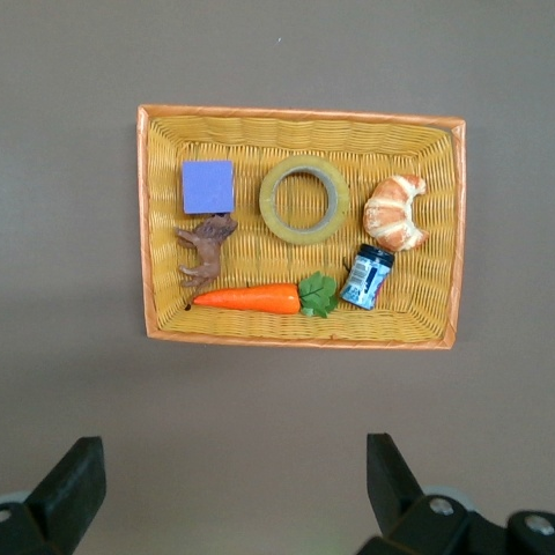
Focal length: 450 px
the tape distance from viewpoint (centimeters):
56.4
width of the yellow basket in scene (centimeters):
38.9
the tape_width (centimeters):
11.4
